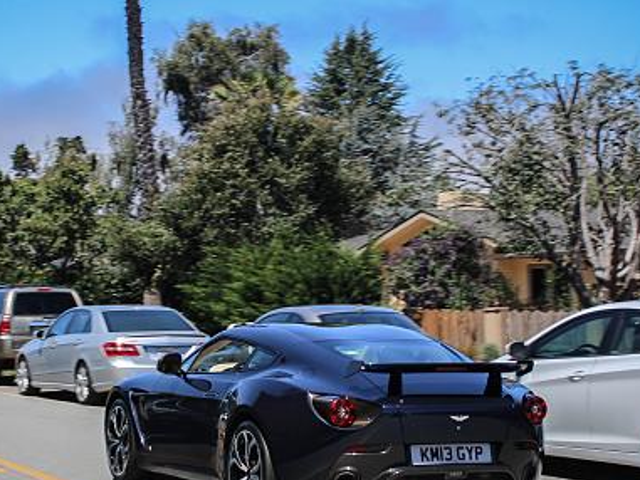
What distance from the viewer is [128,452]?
1080 centimetres

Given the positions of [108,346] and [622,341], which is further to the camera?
[108,346]

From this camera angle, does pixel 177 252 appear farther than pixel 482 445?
Yes

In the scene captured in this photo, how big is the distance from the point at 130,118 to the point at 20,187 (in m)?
23.7

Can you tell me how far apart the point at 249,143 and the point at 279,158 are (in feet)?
3.39

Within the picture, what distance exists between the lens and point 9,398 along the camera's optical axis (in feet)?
70.5

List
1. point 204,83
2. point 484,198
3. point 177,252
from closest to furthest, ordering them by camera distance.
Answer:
point 484,198 < point 177,252 < point 204,83

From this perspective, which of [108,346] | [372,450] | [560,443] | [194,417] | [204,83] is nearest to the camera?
[372,450]

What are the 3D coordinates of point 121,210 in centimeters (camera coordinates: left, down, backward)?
(582, -86, -3729)

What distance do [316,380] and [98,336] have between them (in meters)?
11.5

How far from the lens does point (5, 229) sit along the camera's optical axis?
3608 centimetres

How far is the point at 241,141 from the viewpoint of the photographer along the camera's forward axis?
3395 cm

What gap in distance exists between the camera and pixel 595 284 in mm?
24842

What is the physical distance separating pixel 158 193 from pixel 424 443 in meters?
27.9

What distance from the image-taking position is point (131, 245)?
3329 cm

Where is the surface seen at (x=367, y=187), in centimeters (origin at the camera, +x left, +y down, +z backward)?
(-136, -154, -3705)

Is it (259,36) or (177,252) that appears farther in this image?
(259,36)

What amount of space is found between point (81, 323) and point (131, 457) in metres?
9.91

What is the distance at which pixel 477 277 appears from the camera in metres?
29.1

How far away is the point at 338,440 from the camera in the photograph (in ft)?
26.6

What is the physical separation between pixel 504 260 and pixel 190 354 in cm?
2608

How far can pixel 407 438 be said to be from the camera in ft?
26.7

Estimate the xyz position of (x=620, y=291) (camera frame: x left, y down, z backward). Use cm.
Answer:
(-549, 94, -2342)
